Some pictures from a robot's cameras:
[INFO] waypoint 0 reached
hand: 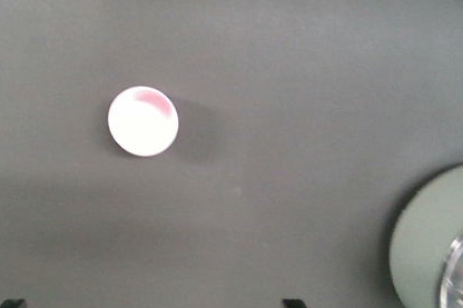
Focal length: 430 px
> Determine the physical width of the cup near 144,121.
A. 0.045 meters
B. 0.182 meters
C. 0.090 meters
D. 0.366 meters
C
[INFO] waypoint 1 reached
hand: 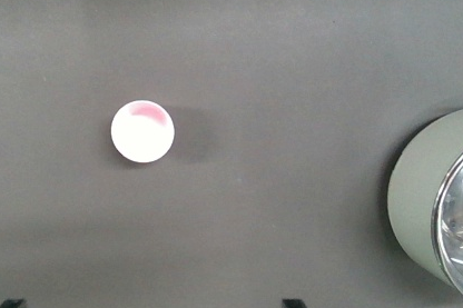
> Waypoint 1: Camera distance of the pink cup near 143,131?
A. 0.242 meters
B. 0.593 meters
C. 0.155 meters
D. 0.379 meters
B
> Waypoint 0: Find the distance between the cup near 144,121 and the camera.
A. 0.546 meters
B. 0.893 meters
A
